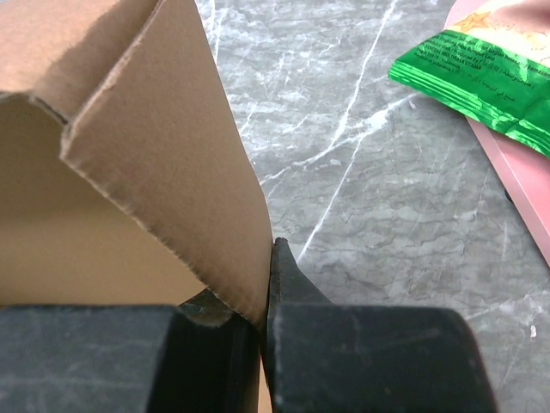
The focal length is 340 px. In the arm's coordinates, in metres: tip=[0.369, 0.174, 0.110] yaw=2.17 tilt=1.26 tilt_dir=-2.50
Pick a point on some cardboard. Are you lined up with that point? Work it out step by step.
Cardboard: pixel (115, 77)
Where the gripper would land if it went straight down: (269, 246)
Error right in the picture ≈ -0.006 m
Error up in the picture ≈ -0.002 m
Picture right, in the arm's axes = (cos(yaw), sin(yaw)) = (cos(2.17), sin(2.17)) = (-0.564, 0.826)
Picture up, in the arm's axes = (-sin(yaw), cos(yaw)) = (-0.826, -0.564)
Move = error right * picture right + error up * picture up = -0.006 * (-0.564, 0.826) + (-0.002) * (-0.826, -0.564) = (0.005, -0.004) m
Target = tip + move = (0.369, 0.174) + (0.005, -0.004) = (0.374, 0.170) m
Length of the move = sqrt(0.005^2 + (-0.004)^2) = 0.006 m
Lined up (within 0.02 m)? 0.006 < 0.02, so yes
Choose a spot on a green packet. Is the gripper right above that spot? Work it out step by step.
Green packet: pixel (484, 68)
Where the gripper would land if it went straight down: (269, 246)
Error right in the picture ≈ 0.128 m
Error up in the picture ≈ 0.118 m
Picture right, in the arm's axes = (cos(yaw), sin(yaw)) = (cos(2.17), sin(2.17)) = (-0.564, 0.826)
Picture up, in the arm's axes = (-sin(yaw), cos(yaw)) = (-0.826, -0.564)
Move = error right * picture right + error up * picture up = 0.128 * (-0.564, 0.826) + 0.118 * (-0.826, -0.564) = (-0.170, 0.039) m
Target = tip + move = (0.369, 0.174) + (-0.170, 0.039) = (0.199, 0.213) m
Length of the move = sqrt((-0.170)^2 + 0.039^2) = 0.174 m
Lined up (within 0.02 m)? 0.174 >= 0.02, so no
